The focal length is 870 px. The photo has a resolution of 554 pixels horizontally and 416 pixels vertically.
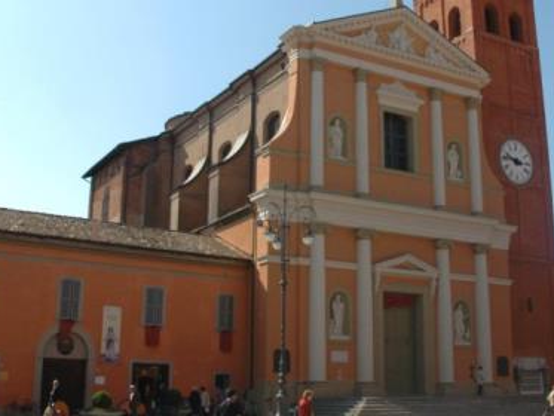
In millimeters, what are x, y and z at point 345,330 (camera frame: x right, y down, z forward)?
(1960, 3509, 24940)

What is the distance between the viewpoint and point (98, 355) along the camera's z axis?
2240cm

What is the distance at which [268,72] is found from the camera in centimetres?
2882

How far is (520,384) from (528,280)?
3724 mm

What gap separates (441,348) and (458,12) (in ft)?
46.0

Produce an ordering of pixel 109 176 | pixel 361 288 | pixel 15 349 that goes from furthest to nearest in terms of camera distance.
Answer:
pixel 109 176 > pixel 361 288 > pixel 15 349

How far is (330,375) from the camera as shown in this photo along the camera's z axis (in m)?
24.3

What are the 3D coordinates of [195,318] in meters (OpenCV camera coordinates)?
(-2.23, 3.03, 24.05)

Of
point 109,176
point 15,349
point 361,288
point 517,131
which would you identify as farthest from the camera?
point 109,176

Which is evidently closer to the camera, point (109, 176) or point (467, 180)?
point (467, 180)

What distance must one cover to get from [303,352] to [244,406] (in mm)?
2174

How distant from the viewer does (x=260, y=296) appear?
24.4 meters

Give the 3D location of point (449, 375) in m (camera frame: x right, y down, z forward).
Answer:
(5.16, 5.00, 25.93)

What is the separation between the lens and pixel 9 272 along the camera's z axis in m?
21.6

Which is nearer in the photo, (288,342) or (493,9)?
(288,342)

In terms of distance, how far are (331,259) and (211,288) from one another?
3547mm

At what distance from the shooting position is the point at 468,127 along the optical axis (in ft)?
95.4

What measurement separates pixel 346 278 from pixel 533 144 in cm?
1121

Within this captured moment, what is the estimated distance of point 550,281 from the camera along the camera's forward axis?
30.9 m

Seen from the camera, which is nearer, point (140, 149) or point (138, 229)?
point (138, 229)

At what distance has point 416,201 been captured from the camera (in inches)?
1069

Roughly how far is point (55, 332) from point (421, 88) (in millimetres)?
13893

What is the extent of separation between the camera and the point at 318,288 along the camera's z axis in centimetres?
2452
